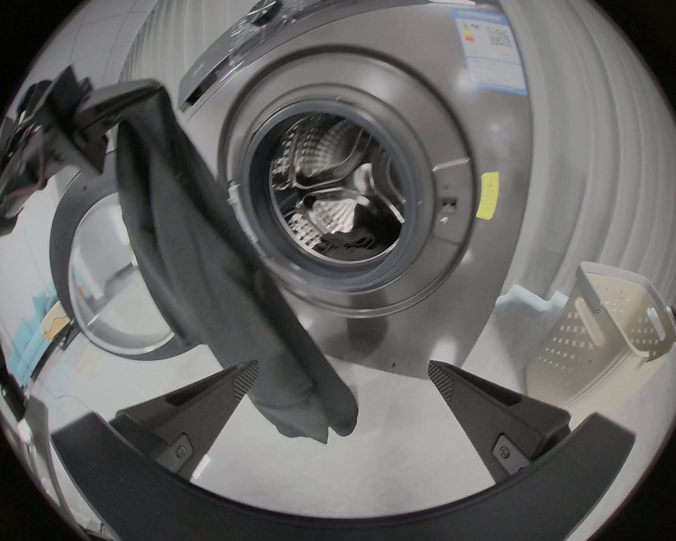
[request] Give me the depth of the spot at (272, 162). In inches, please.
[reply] 12.6 in
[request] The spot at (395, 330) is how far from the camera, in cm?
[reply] 35.4 cm
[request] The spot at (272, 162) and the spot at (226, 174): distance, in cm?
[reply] 10.0 cm
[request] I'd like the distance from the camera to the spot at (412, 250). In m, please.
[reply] 0.250 m
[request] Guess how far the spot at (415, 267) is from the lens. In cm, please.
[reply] 26.2 cm
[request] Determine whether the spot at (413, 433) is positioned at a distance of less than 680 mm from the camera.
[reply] yes
